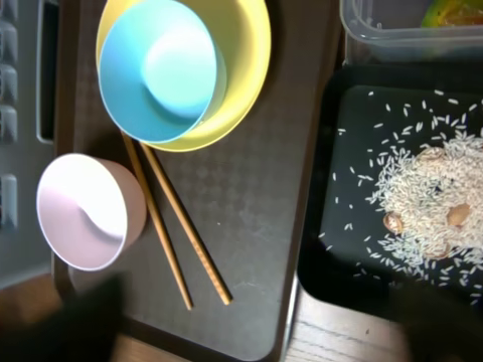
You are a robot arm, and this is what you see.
To line the gripper up with the blue bowl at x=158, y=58, it should move 10.1cm left and 4.6cm up.
In the left-right direction, the black tray at x=348, y=281 is displaced from the claw by 8.0cm right.
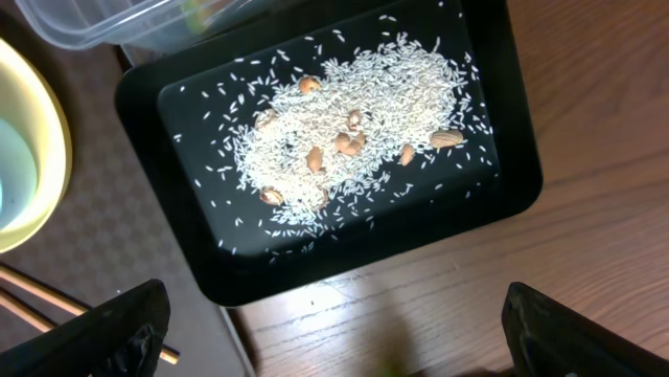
In the left-right direction, the black tray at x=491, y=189 is displaced from the claw by 13.7cm right.
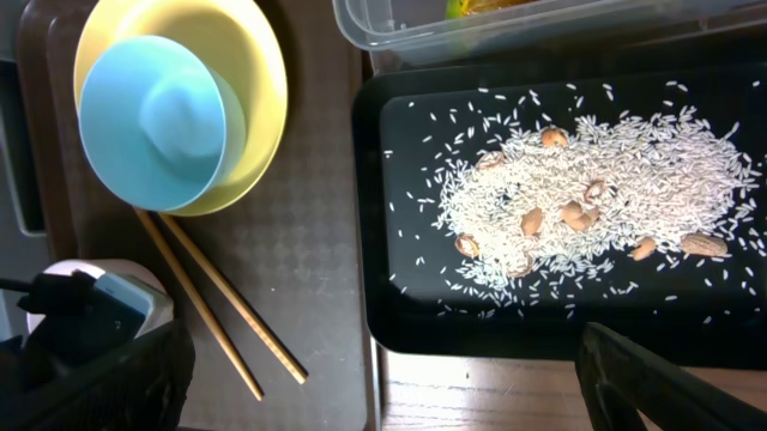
In the left-right direction, the plate at x=222, y=28 is displaced from the claw by 12.2cm left.
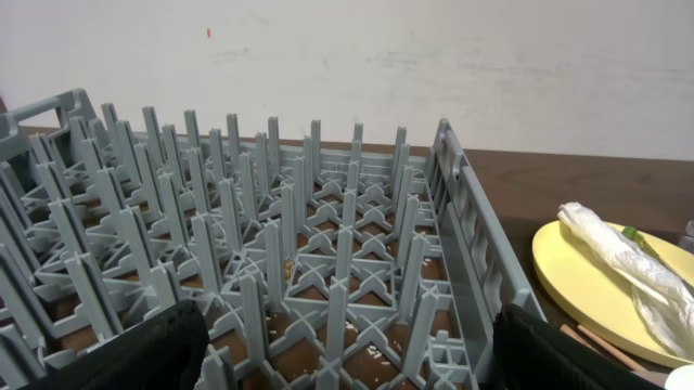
In the left-right direction, the grey rack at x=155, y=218 is displaced from the claw by 21.1cm left.
